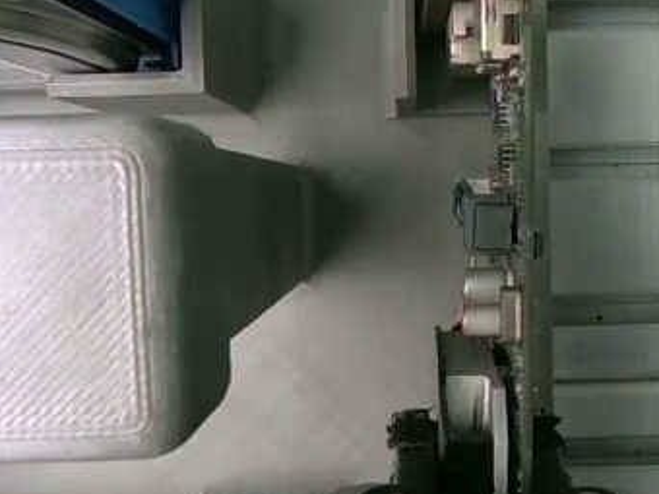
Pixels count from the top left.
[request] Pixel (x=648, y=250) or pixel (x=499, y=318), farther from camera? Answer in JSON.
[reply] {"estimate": "pixel (x=648, y=250)"}
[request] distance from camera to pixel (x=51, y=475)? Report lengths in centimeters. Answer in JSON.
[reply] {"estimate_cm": 21.5}
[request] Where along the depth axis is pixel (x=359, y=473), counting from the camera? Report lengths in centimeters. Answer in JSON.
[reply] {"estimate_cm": 20.7}
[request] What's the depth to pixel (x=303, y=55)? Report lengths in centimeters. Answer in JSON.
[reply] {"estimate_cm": 19.9}
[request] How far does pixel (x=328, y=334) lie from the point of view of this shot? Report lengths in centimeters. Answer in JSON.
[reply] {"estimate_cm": 20.5}
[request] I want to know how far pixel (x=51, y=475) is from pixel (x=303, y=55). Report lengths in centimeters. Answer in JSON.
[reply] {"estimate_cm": 13.0}
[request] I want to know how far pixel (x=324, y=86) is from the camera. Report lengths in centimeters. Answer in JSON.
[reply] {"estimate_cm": 19.9}
